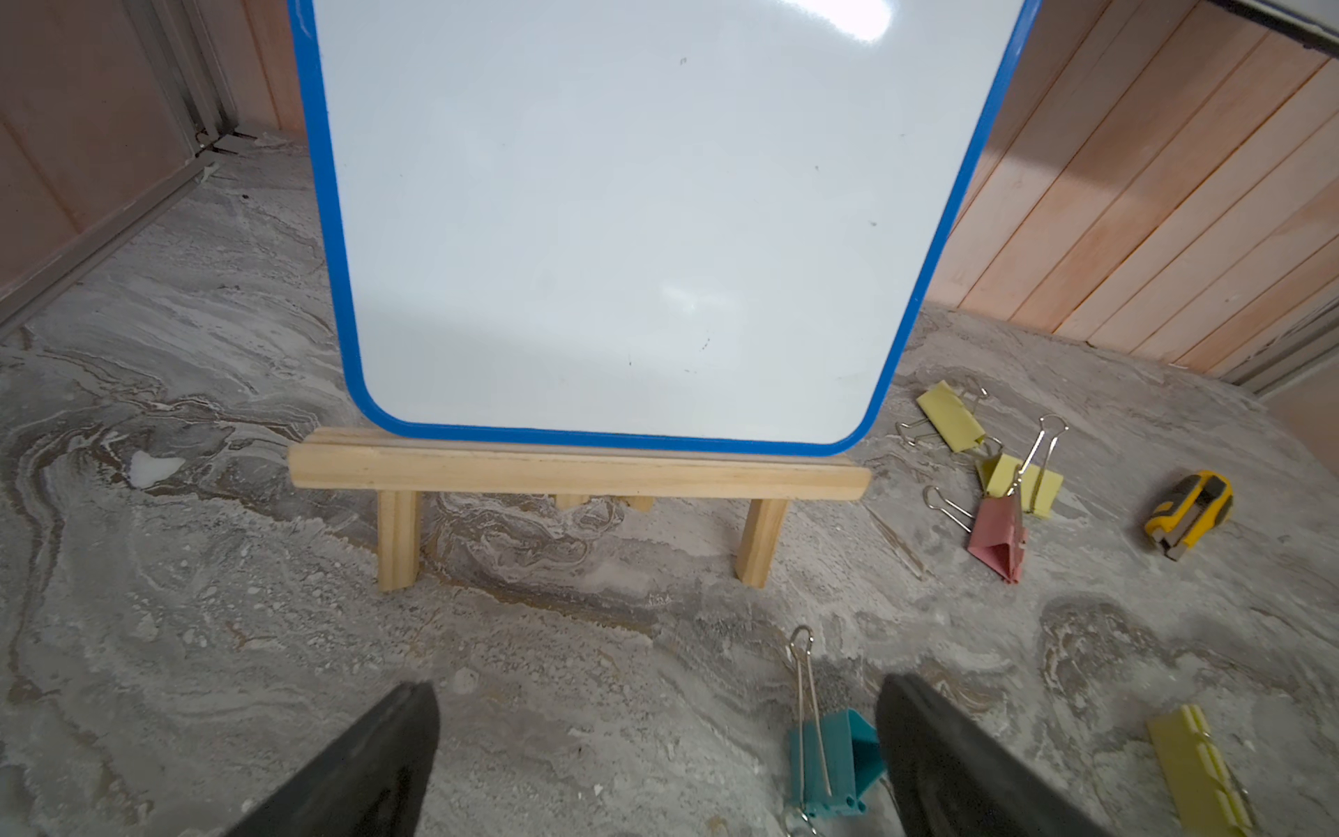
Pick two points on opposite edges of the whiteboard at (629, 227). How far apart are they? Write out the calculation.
Physical span: about 20.7 cm
Opposite edges: (323, 227), (950, 227)
Span in the image = 950 - 323 = 627 px
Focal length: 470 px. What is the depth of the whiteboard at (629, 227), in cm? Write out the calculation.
Distance = focal length * physical span / span in the image = 470 * 20.7 / 627 = 15.5 cm
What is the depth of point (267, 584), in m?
0.20
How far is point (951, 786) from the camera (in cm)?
6.4
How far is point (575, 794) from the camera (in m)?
0.19
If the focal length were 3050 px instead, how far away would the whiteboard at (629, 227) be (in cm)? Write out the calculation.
Distance = focal length * physical span / span in the image = 3050 * 20.7 / 627 = 100.7 cm
